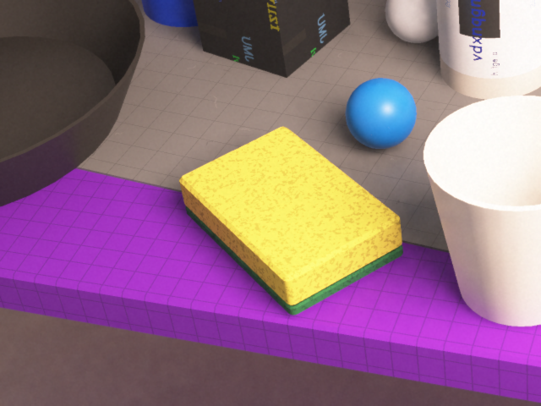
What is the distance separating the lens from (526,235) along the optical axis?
54.6 cm

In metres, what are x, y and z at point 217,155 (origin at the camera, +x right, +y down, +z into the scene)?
(-0.031, -0.028, 0.733)

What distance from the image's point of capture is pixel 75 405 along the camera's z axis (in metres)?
1.42

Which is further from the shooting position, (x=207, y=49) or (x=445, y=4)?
(x=207, y=49)

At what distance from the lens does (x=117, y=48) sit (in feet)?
2.65

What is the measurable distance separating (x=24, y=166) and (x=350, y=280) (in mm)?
196

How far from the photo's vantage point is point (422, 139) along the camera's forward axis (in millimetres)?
718

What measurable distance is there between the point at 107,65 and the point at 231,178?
0.601 ft

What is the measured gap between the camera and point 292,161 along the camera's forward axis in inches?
26.60

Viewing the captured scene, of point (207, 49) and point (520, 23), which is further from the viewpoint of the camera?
point (207, 49)

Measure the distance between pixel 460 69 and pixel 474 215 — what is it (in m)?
0.21

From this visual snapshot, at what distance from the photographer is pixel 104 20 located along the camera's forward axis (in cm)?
82.1

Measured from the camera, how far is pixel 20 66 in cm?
83.2

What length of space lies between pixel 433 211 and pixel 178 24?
0.27 metres

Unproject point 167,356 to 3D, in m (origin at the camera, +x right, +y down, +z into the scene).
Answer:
(-0.119, 0.177, 1.459)

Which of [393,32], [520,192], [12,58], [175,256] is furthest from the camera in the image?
[12,58]

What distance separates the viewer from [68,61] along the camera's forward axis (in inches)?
32.62

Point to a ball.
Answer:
(380, 113)
